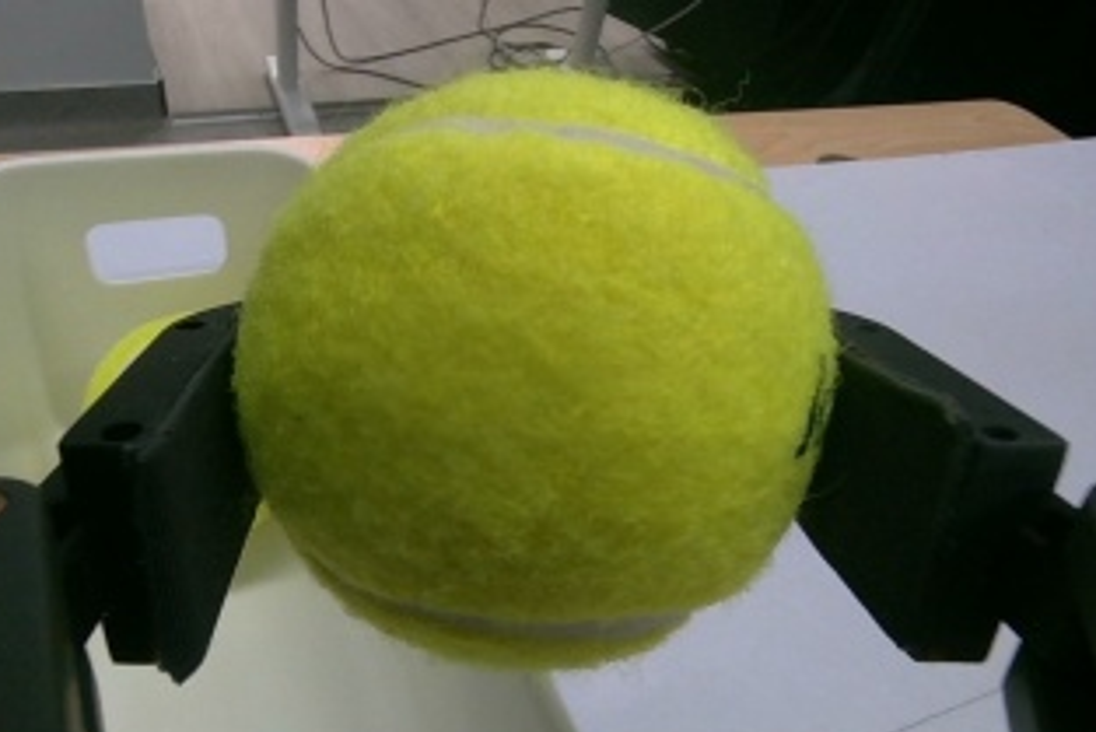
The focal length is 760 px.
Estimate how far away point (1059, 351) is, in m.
0.379
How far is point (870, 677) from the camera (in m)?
0.245
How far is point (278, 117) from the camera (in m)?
1.760
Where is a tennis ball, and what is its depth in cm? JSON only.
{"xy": [537, 337], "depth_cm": 7.3}
